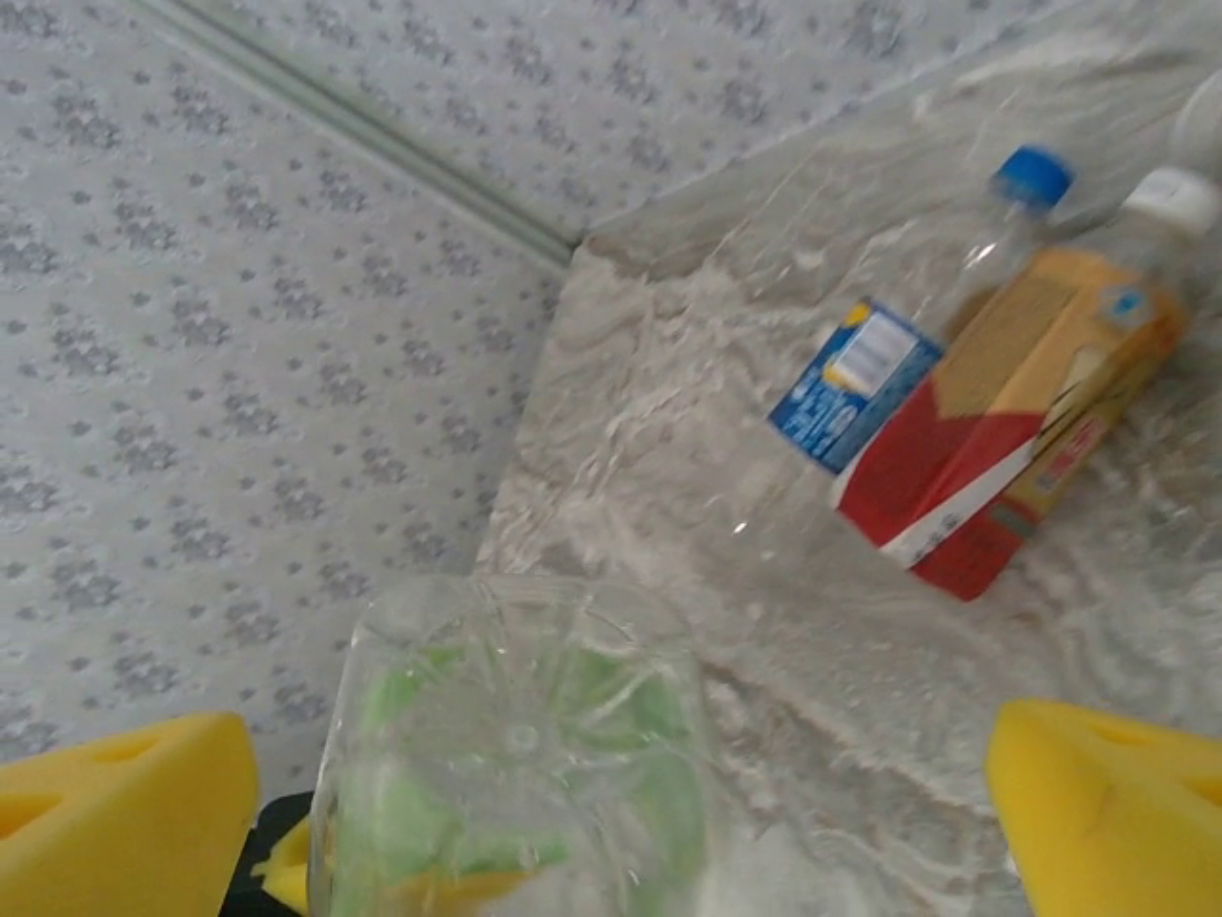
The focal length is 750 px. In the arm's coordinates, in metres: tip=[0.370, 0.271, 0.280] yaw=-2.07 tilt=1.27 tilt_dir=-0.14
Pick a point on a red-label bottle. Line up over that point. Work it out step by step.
Red-label bottle: pixel (1012, 449)
Where the gripper would land: right of the picture
Offset right in the picture ≈ 0.002 m
Offset up in the picture ≈ 0.144 m
Picture right, in the arm's axes = (cos(yaw), sin(yaw)) = (cos(-2.07), sin(-2.07)) = (-0.479, -0.878)
Picture up, in the arm's axes = (-sin(yaw), cos(yaw)) = (0.878, -0.479)
Move = offset right × picture right + offset up × picture up = 0.002 × (-0.479, -0.878) + 0.144 × (0.878, -0.479) = (0.125, -0.071) m
Goal = tip + move = (0.370, 0.271) + (0.125, -0.071) = (0.495, 0.200) m
Length of the move = √(0.125² + (-0.071)²) = 0.144 m
Lined up already (within 0.02 m)? 0.144 ≥ 0.02, so no
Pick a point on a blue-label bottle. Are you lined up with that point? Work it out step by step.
Blue-label bottle: pixel (888, 365)
Where the gripper would land: right of the picture
Offset right in the picture ≈ -0.033 m
Offset up in the picture ≈ 0.217 m
Picture right, in the arm's axes = (cos(yaw), sin(yaw)) = (cos(-2.07), sin(-2.07)) = (-0.479, -0.878)
Picture up, in the arm's axes = (-sin(yaw), cos(yaw)) = (0.878, -0.479)
Move = offset right × picture right + offset up × picture up = -0.033 × (-0.479, -0.878) + 0.217 × (0.878, -0.479) = (0.206, -0.075) m
Goal = tip + move = (0.370, 0.271) + (0.206, -0.075) = (0.576, 0.196) m
Length of the move = √(0.206² + (-0.075)²) = 0.219 m
Lined up (within 0.02 m)? 0.219 ≥ 0.02, so no
